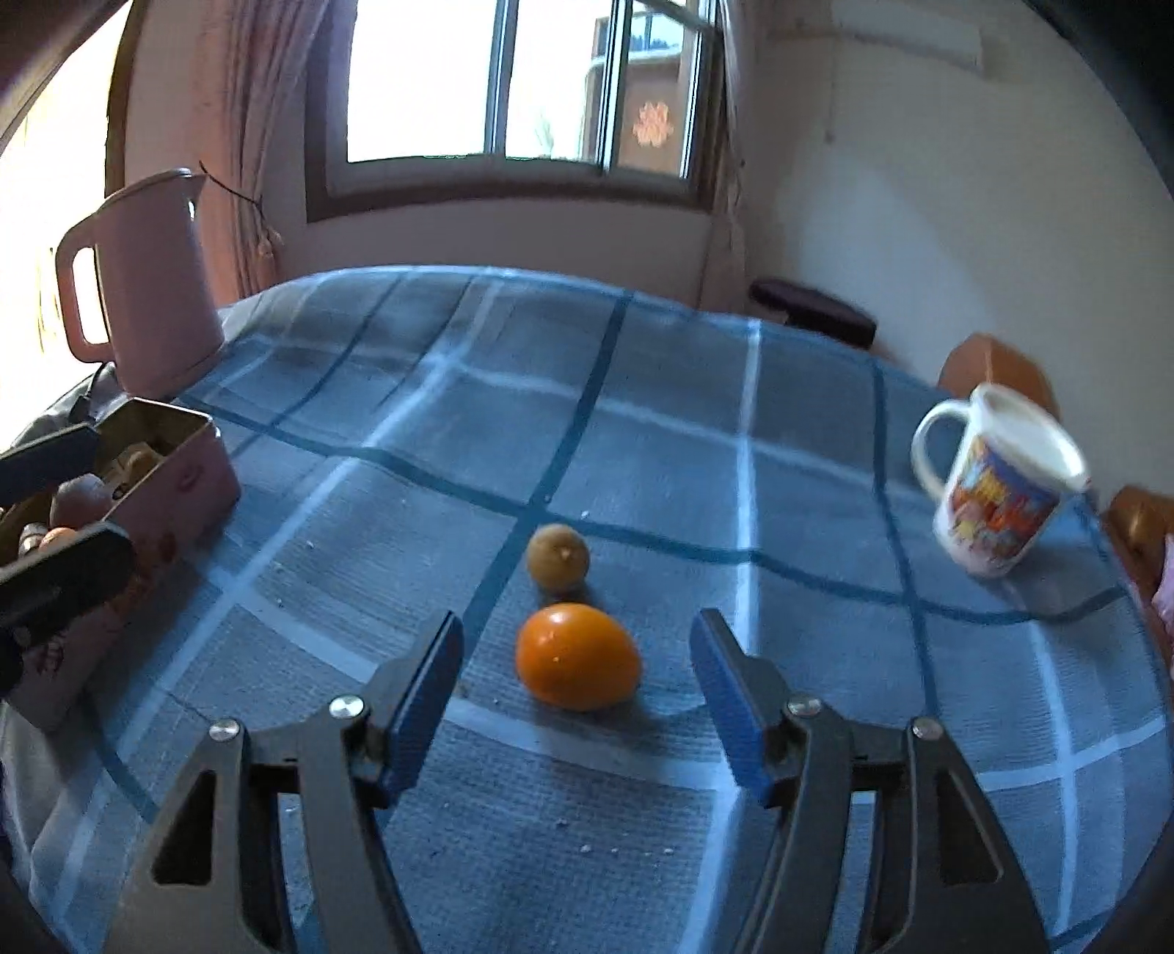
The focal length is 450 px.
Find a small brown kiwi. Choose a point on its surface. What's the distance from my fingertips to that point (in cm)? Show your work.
Where the fingertips would meet: at (576, 626), depth ≈ 12.9 cm
Small brown kiwi: at (558, 556), depth ≈ 17.1 cm
Forward = object depth - fingertip depth = 17.1 - 12.9 = 4.2 cm
Right of the fingertips ≈ -0.6 cm
Down from the fingertips ≈ -1.6 cm
Distance = sqrt(forward^2 + right^2 + down^2) = sqrt(4.2^2 + (-0.6)^2 + (-1.6)^2) = 4.5 cm
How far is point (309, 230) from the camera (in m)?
0.839
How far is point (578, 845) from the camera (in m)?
0.104
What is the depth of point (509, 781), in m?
0.119
